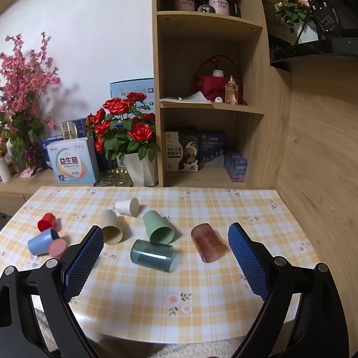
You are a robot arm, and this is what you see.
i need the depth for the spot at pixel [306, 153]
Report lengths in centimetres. 49.2 centimetres.
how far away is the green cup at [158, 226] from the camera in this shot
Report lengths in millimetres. 432 millimetres.
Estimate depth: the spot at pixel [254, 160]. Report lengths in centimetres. 71.4 centimetres.
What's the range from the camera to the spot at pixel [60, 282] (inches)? 2.2 inches.
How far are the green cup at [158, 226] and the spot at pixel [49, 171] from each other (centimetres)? 101.6 centimetres.
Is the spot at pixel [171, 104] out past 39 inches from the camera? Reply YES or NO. NO.
